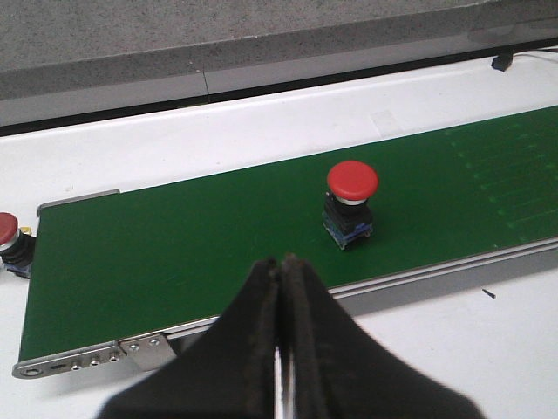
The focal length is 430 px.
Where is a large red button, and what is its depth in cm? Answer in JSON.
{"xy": [353, 181], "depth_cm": 32.3}
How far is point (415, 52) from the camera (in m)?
0.613
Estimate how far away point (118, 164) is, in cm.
53.6
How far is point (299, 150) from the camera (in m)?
0.537
